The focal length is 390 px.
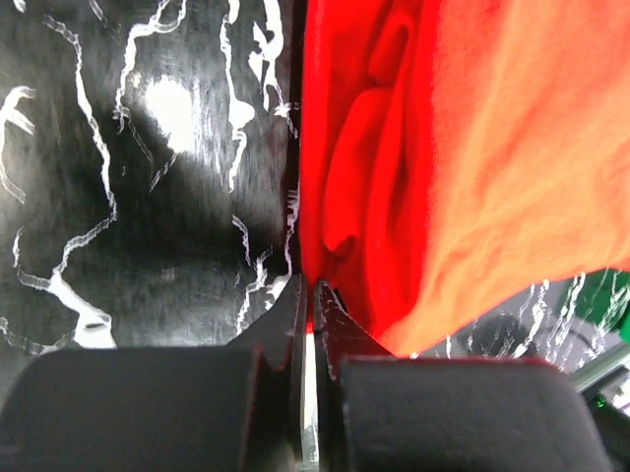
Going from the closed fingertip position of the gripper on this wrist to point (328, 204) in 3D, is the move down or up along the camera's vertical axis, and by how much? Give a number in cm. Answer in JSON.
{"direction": "up", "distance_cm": 3.2}

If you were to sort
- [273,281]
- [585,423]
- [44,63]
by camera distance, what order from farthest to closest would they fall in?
[273,281] → [44,63] → [585,423]

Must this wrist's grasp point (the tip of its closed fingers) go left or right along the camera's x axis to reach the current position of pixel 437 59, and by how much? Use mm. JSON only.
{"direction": "right", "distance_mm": 38}

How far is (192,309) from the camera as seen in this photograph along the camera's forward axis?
13.9cm

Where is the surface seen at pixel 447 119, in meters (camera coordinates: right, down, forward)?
(0.042, -0.038, 0.121)

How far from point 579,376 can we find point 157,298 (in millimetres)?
488

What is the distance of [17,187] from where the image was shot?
0.322ft

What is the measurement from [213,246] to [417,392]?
111mm

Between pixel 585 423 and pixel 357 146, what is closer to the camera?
pixel 585 423

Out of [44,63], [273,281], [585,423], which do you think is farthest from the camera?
[273,281]

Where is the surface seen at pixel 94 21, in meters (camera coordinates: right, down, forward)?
(-0.055, -0.054, 0.094)

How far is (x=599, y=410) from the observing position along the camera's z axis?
0.450 meters

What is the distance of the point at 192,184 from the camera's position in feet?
0.398

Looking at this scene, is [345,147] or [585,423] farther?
[345,147]

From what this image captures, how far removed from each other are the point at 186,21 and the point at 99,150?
0.140ft

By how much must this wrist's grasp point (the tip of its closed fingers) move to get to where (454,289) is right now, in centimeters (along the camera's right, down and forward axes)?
(6.5, 0.3, 2.5)

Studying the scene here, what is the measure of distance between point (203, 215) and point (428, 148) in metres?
0.077

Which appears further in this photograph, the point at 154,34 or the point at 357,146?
the point at 357,146

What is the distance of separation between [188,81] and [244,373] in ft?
0.323

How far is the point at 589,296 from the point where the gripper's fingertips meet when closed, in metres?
0.317

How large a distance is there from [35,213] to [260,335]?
2.79 inches

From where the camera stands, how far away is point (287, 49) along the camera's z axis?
120 mm

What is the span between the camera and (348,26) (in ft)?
0.397

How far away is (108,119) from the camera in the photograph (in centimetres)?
10.3

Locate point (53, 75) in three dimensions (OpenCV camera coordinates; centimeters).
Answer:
(-6.5, -4.1, 9.4)

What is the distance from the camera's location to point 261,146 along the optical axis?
12.8cm

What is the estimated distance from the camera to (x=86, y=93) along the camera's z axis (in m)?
0.098
